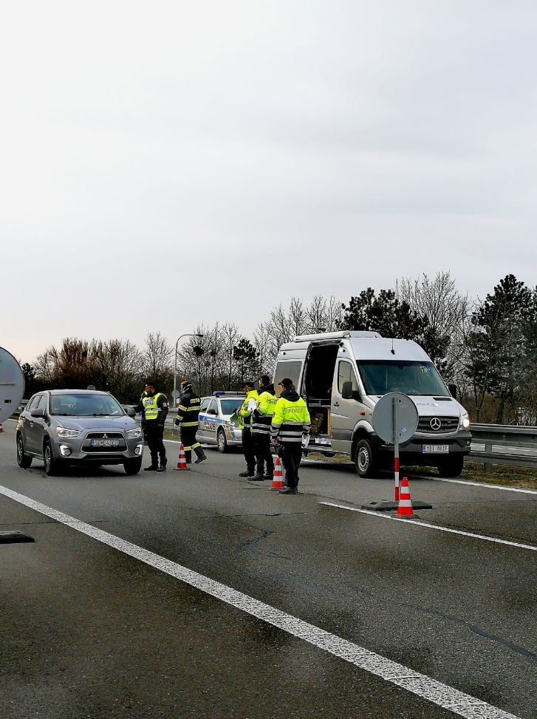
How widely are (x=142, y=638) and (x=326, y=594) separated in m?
1.77

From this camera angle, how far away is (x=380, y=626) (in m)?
6.12

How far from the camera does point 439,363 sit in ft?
190

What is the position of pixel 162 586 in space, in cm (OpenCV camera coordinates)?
(-84, 178, 730)

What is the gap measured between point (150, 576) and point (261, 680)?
295 cm

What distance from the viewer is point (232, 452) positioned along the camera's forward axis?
26.1 metres

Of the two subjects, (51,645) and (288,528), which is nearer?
(51,645)

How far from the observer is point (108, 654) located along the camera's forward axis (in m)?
5.39

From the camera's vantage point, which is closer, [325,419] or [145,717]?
[145,717]

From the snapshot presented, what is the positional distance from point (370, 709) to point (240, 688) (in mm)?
703

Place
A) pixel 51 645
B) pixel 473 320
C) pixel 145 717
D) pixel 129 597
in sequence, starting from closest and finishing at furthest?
pixel 145 717 < pixel 51 645 < pixel 129 597 < pixel 473 320

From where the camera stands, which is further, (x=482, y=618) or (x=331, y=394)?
(x=331, y=394)

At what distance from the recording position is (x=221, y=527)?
34.4ft

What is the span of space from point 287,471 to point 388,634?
29.0 ft

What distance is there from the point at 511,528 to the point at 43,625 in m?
6.35

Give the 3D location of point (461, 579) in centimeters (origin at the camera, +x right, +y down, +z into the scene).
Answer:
(159, 182, 767)

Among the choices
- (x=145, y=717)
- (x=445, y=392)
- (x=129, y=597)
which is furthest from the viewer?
(x=445, y=392)

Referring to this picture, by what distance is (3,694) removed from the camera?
4.65m

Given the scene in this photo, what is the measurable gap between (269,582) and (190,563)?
1071mm

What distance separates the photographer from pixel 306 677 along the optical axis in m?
4.95

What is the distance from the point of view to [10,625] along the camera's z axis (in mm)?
6070

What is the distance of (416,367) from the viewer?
19.1 m

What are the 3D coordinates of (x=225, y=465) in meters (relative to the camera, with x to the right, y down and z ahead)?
(-0.97, 2.39, 21.03)
